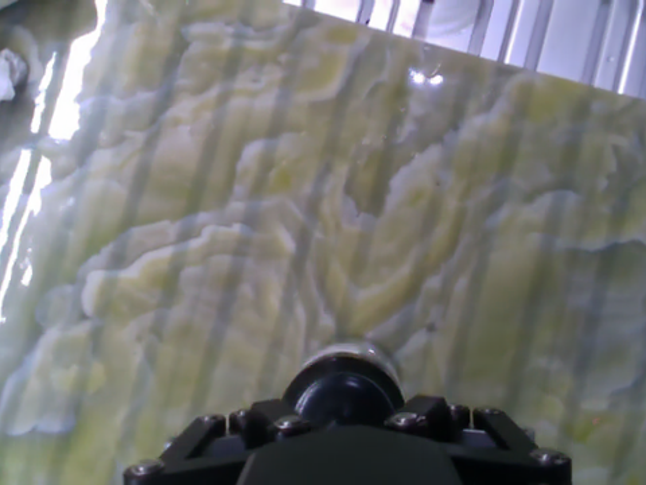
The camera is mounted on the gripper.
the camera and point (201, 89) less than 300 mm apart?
nope

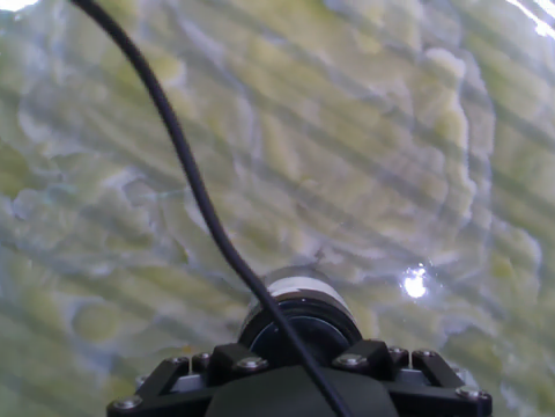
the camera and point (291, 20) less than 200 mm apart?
nope

